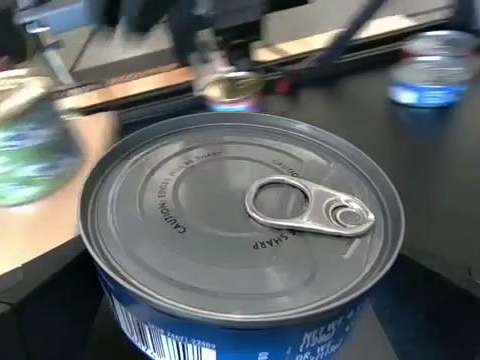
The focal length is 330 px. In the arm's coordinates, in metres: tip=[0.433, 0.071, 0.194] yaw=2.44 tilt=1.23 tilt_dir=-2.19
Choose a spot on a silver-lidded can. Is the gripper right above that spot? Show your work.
Silver-lidded can: pixel (242, 216)
Where the gripper would land: (234, 239)
Error right in the image ~ 0.005 m
Error up in the image ~ -0.013 m, after correcting for the viewing angle (in raw pixels, the point is above the landing spot)
Image right, in the arm's axes = (cos(yaw), sin(yaw)) = (cos(2.44), sin(2.44)) = (-0.764, 0.645)
Image up, in the arm's axes = (-sin(yaw), cos(yaw)) = (-0.645, -0.764)
Move = error right * image right + error up * image up = 0.005 * (-0.764, 0.645) + (-0.013) * (-0.645, -0.764) = (0.005, 0.013) m
Target = tip + move = (0.433, 0.071) + (0.005, 0.013) = (0.438, 0.084) m
Distance to move = sqrt(0.005**2 + 0.013**2) = 0.014 m
Lined up (within 0.02 m)? 0.014 < 0.02, so yes
